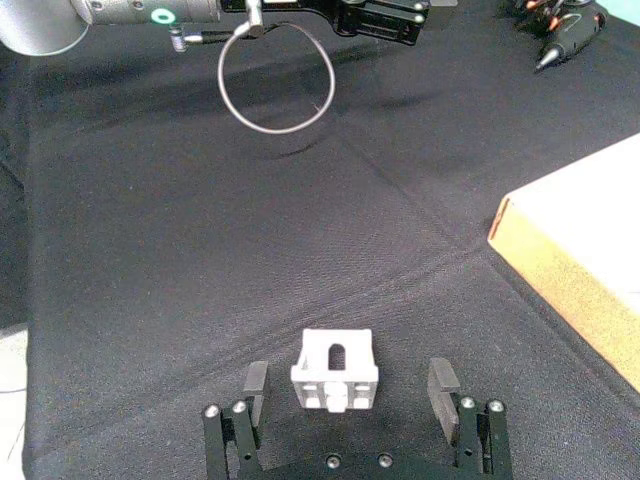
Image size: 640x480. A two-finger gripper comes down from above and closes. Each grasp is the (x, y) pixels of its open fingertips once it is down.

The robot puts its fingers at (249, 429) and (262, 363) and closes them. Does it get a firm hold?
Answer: No

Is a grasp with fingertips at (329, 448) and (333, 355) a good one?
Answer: Yes

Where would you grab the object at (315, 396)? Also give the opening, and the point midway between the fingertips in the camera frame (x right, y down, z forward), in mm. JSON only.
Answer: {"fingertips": [[333, 432], [334, 369]], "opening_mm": 29, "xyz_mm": [7, 73, 182]}

